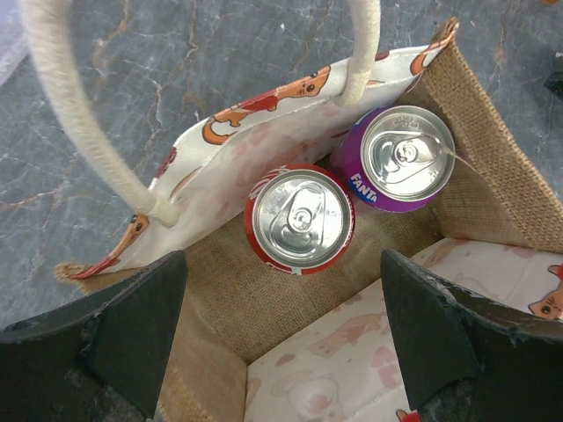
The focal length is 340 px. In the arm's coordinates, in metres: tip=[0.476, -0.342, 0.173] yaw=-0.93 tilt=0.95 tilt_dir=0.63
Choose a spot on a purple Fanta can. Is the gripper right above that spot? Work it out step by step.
Purple Fanta can: at (396, 160)
Where the gripper would land: (281, 250)
Offset right in the image ≈ 0.065 m
Offset up in the image ≈ 0.049 m
Image right, in the arm's axes = (cos(yaw), sin(yaw)) = (cos(-0.93), sin(-0.93)) = (0.598, -0.802)
Image up, in the arm's axes = (-sin(yaw), cos(yaw)) = (0.802, 0.598)
Move = offset right · image right + offset up · image up = 0.065 · (0.598, -0.802) + 0.049 · (0.802, 0.598) = (0.078, -0.023) m
Goal = tip + move = (0.476, -0.342) + (0.078, -0.023) = (0.554, -0.365) m
Distance to move = √(0.078² + (-0.023)²) = 0.081 m
Lined up (within 0.02 m)? 0.081 ≥ 0.02, so no
